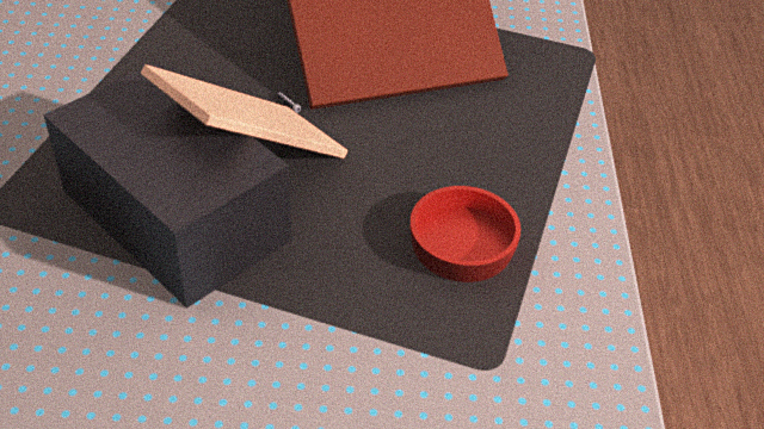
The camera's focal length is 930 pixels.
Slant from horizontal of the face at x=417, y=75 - 35°
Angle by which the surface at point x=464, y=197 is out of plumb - 6°
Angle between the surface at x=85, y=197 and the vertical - 0°
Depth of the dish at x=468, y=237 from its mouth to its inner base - 11 mm
